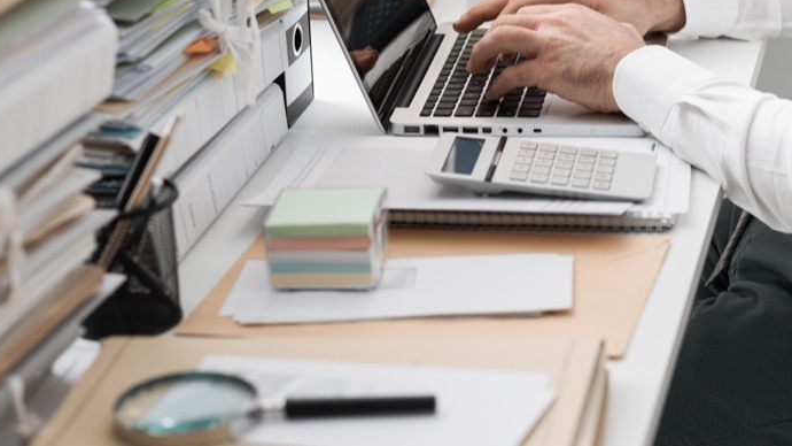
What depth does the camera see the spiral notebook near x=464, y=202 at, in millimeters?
1522 millimeters
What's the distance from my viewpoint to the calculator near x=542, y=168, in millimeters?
1545 millimeters
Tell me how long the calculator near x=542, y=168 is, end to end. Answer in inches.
7 inches
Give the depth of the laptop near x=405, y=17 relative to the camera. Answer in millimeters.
1814 millimeters
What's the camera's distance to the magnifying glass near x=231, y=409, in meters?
1.26 meters
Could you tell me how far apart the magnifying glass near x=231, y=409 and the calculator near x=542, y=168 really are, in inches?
15 inches
